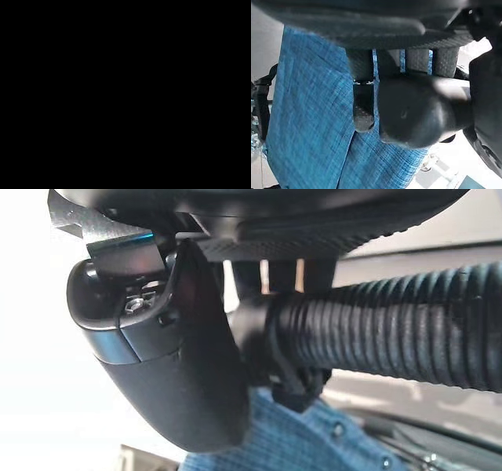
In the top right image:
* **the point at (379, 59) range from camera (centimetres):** 11
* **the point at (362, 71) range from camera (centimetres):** 13
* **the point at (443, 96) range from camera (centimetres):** 8
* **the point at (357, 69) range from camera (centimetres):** 13
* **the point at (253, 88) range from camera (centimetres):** 64
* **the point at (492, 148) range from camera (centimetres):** 7
